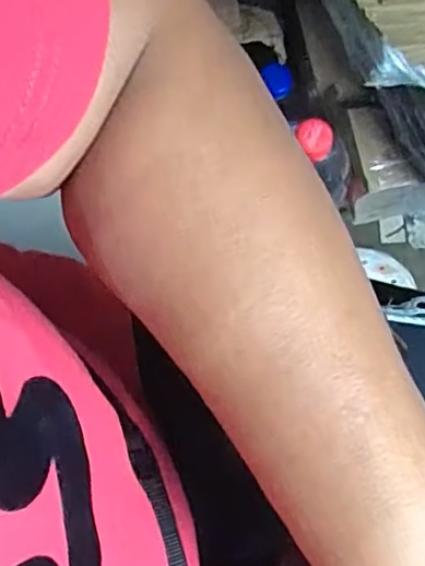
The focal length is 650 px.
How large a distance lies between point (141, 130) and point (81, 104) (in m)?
0.019

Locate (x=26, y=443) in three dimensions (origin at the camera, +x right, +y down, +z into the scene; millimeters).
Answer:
(-47, 41, 170)

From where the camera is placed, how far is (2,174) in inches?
7.15

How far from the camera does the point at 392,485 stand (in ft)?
0.644

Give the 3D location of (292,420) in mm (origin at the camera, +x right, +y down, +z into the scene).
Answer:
(25, 42, 200)

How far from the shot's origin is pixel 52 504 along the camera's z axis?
6.77 inches

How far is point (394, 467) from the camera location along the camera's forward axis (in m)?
0.197

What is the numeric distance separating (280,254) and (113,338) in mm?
191

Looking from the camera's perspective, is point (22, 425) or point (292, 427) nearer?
point (22, 425)

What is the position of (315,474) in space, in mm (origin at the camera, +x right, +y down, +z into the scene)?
(32, 59, 200)

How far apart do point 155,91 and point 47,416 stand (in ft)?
0.320

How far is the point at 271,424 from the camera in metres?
0.202

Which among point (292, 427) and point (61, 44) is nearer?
point (61, 44)

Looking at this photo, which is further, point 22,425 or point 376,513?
point 376,513

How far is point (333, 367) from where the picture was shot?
0.198 m

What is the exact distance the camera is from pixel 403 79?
0.382 metres

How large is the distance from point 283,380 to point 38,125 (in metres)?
0.101

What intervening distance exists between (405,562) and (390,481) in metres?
0.025

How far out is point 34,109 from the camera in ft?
0.557

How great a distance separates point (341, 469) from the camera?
0.648 feet

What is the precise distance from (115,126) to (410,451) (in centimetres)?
13.4
